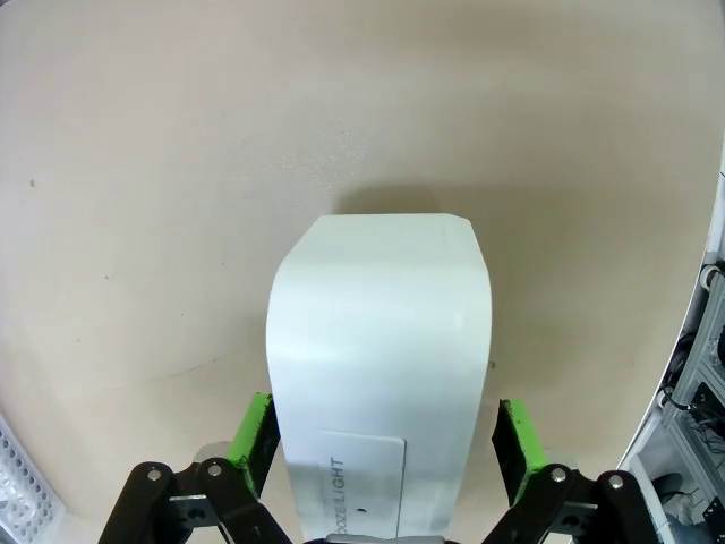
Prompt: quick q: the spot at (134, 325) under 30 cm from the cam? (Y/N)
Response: Y

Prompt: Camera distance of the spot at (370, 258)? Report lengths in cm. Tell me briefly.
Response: About 9.6 cm from the camera.

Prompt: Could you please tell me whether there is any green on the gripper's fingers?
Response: Yes, both gripper fingers have bright green on them.

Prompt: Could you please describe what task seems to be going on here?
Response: A two-fingered gripper seems to be picking up or handling a smooth white object over a beige surface.

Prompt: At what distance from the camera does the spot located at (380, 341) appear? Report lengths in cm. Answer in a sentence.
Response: That's 8.8 cm.

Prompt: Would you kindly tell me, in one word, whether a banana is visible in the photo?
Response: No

